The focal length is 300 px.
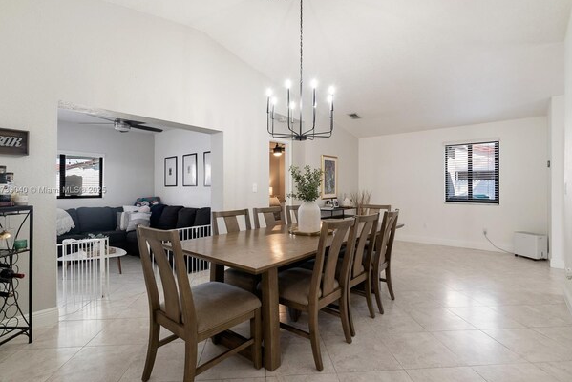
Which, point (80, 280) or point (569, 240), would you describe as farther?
point (80, 280)

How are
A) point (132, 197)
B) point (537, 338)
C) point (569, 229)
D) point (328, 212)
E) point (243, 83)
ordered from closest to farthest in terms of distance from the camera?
1. point (537, 338)
2. point (569, 229)
3. point (243, 83)
4. point (328, 212)
5. point (132, 197)

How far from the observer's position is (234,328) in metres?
2.63

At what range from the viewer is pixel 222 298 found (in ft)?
6.17

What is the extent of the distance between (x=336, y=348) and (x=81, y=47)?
3468 mm

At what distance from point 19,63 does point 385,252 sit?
375cm

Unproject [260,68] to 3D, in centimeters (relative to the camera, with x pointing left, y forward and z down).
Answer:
(39, 460, -187)

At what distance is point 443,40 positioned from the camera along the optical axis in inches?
134

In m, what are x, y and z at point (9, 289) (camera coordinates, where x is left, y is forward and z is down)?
(2.18, 2.40, 0.78)

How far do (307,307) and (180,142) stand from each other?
5360 millimetres

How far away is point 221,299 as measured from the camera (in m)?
1.87

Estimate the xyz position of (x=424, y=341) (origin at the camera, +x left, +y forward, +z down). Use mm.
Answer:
(-1078, 2333, 1170)

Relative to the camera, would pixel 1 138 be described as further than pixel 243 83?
No

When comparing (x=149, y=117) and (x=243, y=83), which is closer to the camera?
(x=149, y=117)

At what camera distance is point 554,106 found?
4.25m

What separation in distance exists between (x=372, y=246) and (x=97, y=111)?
2.99 metres

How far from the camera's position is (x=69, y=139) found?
5.77 meters

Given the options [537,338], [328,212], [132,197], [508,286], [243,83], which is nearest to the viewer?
[537,338]

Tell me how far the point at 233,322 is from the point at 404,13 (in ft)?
10.8

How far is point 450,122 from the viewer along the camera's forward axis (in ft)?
18.3

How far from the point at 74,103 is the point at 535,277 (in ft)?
18.7

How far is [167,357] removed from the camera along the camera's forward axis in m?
2.14

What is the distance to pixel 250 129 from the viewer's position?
4.56 metres
